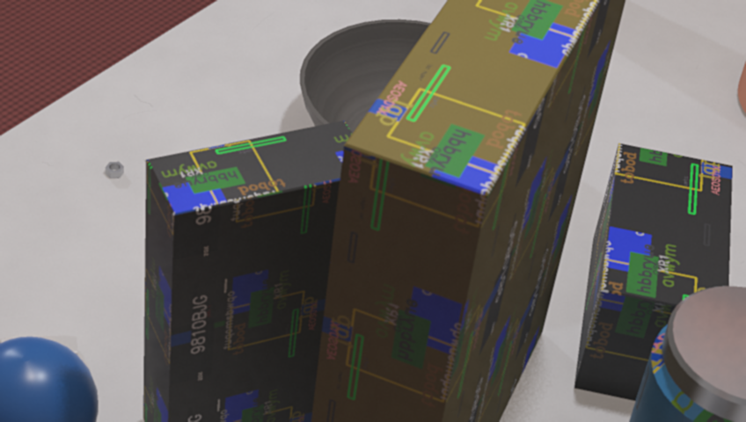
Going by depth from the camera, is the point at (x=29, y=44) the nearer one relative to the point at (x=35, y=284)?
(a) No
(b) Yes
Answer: a
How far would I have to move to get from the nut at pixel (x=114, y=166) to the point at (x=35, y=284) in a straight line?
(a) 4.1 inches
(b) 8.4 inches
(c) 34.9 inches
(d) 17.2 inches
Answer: a
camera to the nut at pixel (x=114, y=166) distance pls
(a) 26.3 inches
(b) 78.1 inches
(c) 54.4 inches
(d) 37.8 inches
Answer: d
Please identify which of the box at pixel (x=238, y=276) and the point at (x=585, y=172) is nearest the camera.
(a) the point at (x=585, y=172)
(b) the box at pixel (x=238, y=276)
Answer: b
